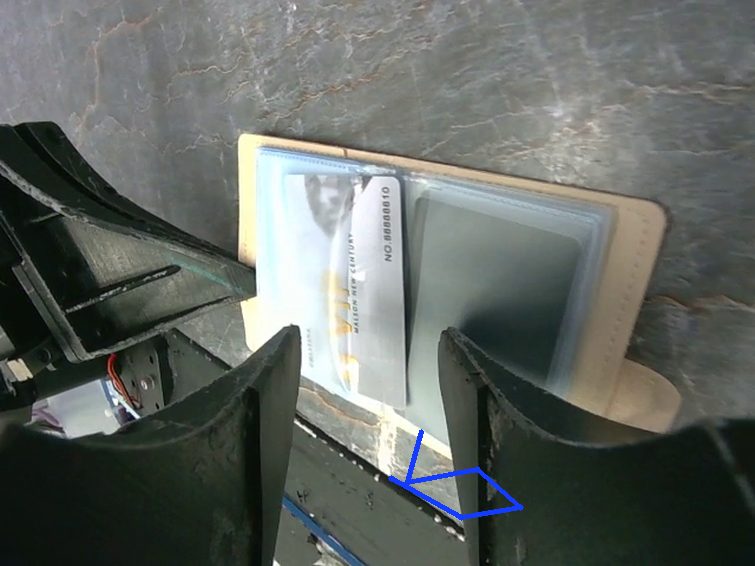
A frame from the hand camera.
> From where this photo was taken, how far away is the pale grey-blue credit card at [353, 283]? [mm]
173 mm
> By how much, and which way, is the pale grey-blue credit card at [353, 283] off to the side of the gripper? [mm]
6 mm left
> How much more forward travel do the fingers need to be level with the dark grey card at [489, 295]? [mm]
7 mm
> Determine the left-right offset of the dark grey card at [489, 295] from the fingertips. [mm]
38 mm right
